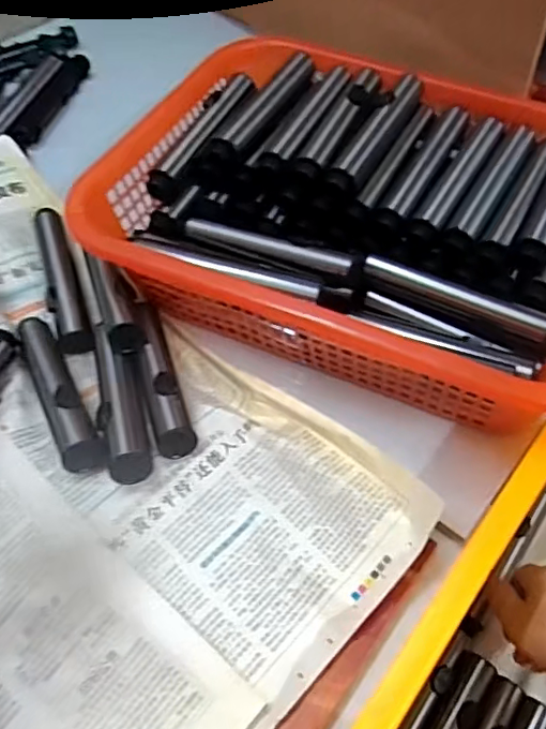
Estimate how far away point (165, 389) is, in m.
0.418
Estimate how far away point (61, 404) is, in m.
0.414
